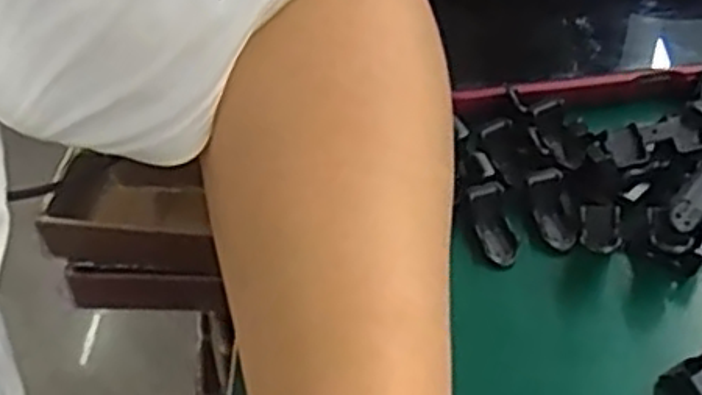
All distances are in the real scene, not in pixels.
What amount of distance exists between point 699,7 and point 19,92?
31.6 centimetres

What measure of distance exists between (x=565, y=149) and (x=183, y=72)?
14.5 cm

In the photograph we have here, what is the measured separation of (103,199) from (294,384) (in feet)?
2.02

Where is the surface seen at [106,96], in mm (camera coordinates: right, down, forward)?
(-71, -30, 264)

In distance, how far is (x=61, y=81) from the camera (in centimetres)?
25.3

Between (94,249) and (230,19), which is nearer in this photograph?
(230,19)

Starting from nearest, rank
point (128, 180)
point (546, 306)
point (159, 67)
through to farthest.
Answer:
1. point (159, 67)
2. point (546, 306)
3. point (128, 180)

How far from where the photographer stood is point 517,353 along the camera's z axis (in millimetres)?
292

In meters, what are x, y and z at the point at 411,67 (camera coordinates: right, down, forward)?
(0.020, -0.042, 0.287)

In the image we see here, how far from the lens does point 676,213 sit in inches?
11.88

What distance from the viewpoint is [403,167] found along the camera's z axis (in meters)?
0.27

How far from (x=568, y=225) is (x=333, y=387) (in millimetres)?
136

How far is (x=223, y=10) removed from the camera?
27.0 cm

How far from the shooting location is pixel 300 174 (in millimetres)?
263

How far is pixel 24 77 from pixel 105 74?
0.075 ft

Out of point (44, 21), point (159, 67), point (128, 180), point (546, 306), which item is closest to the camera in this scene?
point (44, 21)

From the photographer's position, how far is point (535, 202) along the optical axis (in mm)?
323

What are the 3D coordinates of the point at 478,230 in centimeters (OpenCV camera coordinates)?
(4.5, 1.1, 31.7)

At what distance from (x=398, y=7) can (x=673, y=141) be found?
0.363 ft

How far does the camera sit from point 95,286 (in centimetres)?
81.3

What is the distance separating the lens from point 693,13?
0.42 meters

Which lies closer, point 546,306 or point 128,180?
point 546,306
